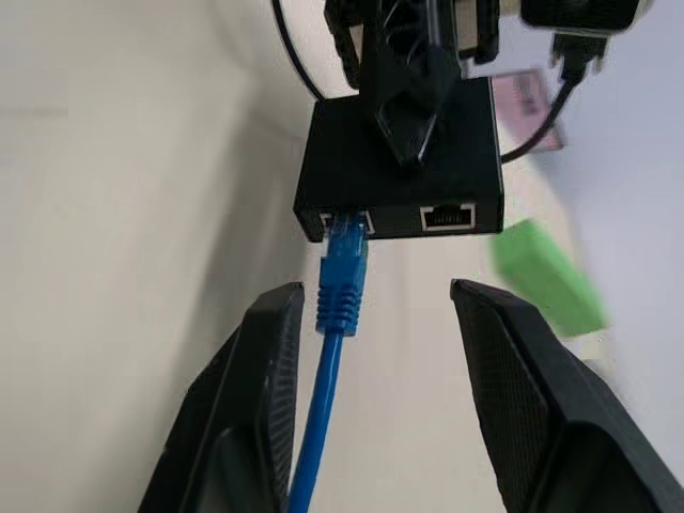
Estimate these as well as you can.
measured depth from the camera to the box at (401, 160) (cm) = 12.5
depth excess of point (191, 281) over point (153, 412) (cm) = 2.8
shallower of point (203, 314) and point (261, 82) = point (203, 314)
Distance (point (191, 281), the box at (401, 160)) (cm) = 10.1
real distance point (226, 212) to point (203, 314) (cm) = 5.4
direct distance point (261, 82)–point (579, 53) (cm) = 17.5
